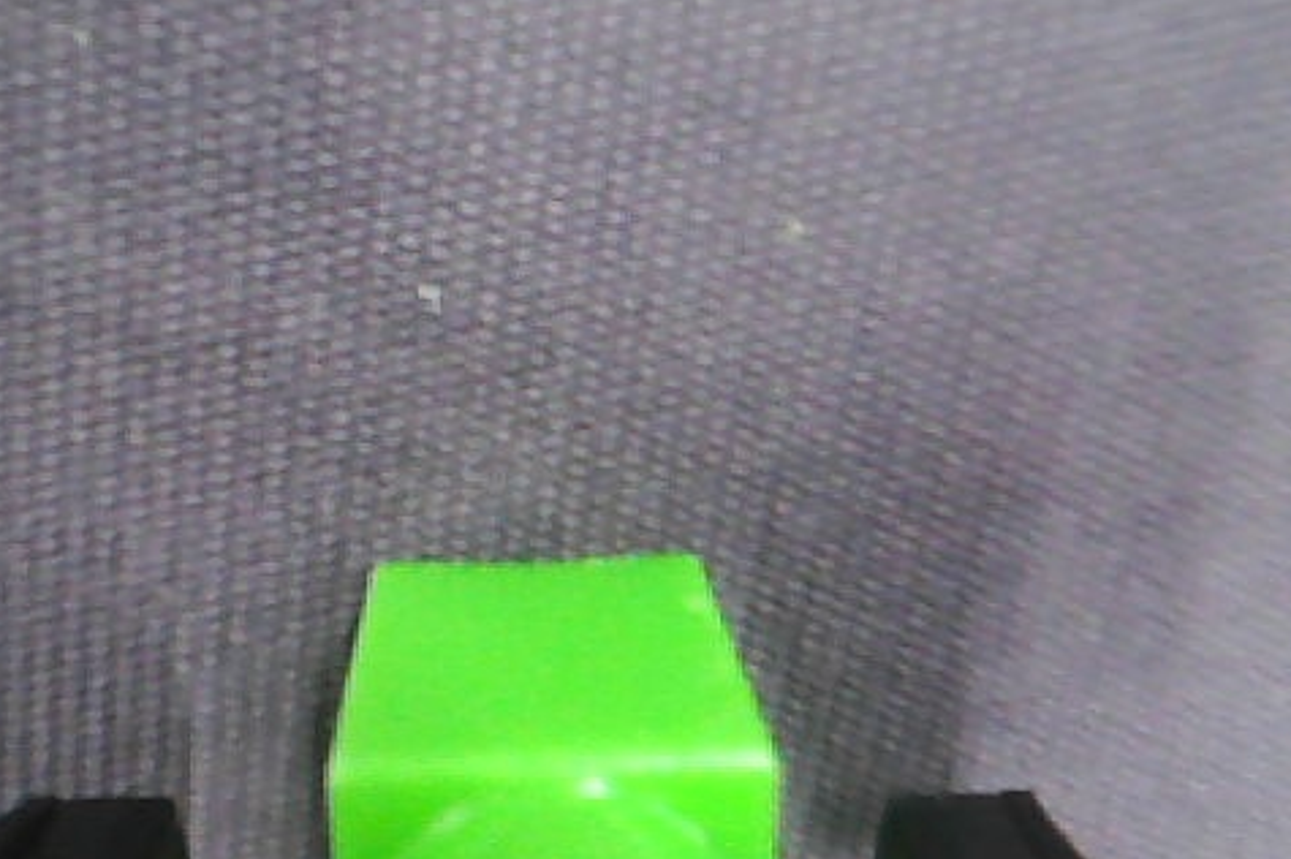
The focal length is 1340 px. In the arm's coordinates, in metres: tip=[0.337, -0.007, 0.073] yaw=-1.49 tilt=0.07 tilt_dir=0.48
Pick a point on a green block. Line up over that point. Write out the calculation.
Green block: pixel (539, 683)
Going straight down, the gripper lands at: (518, 792)
Error right in the image ≈ 0.001 m
Error up in the image ≈ 0.022 m
Image right, in the arm's axes = (cos(yaw), sin(yaw)) = (cos(-1.49), sin(-1.49)) = (0.081, -0.997)
Image up, in the arm's axes = (-sin(yaw), cos(yaw)) = (0.997, 0.081)
Move = error right * image right + error up * image up = 0.001 * (0.081, -0.997) + 0.022 * (0.997, 0.081) = (0.022, 0.001) m
Goal = tip + move = (0.337, -0.007) + (0.022, 0.001) = (0.359, -0.006) m
Distance to move = sqrt(0.022^2 + 0.001^2) = 0.022 m
Lined up to begin with (within 0.02 m)? 0.022 >= 0.02, so no
